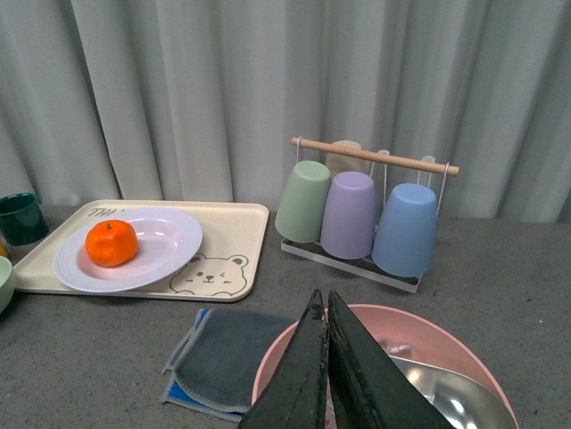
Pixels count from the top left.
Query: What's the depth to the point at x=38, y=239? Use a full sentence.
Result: The scene depth at the point at x=38, y=239 is 25.7 inches.
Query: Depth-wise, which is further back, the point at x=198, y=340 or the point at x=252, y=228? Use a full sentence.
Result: Seen from the camera, of the point at x=198, y=340 and the point at x=252, y=228 the further one is the point at x=252, y=228.
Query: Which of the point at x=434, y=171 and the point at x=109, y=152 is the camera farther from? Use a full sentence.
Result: Between the point at x=434, y=171 and the point at x=109, y=152, the one lying at greater depth is the point at x=109, y=152.
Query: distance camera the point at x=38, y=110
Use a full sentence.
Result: Seen from the camera, the point at x=38, y=110 lies at a depth of 25.2 inches.
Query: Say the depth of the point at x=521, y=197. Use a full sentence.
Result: The distance between the lens and the point at x=521, y=197 is 28.0 inches.
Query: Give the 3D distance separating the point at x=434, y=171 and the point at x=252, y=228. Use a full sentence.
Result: A string stretched from the point at x=434, y=171 to the point at x=252, y=228 would measure 13.3 inches.
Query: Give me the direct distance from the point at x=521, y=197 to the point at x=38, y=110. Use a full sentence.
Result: As the crow flies, the point at x=521, y=197 to the point at x=38, y=110 is 37.0 inches.
